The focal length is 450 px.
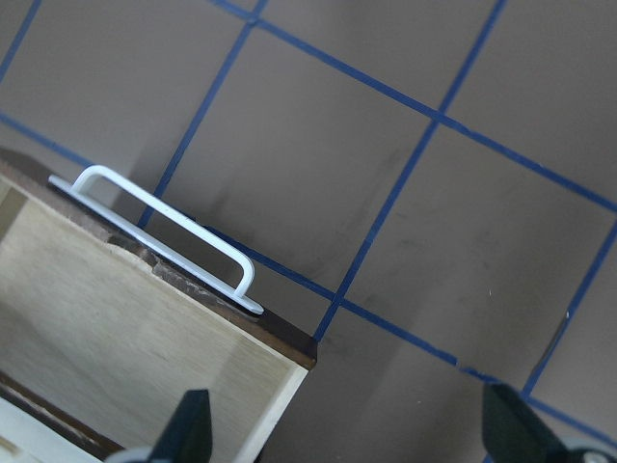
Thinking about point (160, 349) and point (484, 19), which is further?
point (484, 19)

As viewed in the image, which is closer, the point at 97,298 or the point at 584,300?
the point at 97,298

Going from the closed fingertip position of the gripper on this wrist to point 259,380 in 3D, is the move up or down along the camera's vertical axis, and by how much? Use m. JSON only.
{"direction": "down", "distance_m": 0.075}

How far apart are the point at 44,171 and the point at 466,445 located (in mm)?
527

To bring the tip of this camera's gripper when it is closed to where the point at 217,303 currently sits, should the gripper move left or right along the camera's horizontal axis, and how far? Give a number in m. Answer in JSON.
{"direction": "left", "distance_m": 0.083}

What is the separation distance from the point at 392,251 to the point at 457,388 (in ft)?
0.574

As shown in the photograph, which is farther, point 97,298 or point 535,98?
point 535,98

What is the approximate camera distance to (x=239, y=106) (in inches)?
20.58

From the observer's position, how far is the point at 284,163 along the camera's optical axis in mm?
521

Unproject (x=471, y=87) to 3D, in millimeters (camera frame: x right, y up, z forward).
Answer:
(181, 162, 510)

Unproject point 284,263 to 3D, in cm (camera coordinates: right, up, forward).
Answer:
(-3.4, -4.1, 52.3)

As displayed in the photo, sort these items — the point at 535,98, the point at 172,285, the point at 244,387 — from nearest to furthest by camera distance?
the point at 172,285, the point at 244,387, the point at 535,98

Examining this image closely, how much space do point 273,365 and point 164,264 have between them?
13.4cm

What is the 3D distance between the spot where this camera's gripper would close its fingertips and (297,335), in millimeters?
230

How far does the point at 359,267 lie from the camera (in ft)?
1.702

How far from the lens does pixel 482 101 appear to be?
0.510m

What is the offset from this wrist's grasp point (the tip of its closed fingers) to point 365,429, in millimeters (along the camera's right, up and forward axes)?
(50, -175, 361)

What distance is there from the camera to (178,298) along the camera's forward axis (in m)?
0.402

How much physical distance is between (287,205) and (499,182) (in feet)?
0.804

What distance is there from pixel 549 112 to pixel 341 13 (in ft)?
0.862

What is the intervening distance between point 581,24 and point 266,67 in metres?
0.363

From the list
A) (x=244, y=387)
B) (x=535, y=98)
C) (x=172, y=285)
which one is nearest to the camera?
(x=172, y=285)

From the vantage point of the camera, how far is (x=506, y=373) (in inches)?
20.17

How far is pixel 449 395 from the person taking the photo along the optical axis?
0.516m

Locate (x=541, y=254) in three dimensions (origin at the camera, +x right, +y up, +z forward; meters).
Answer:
(0.260, -0.029, 0.509)

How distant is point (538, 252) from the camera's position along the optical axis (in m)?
0.509

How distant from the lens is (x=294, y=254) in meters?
0.522
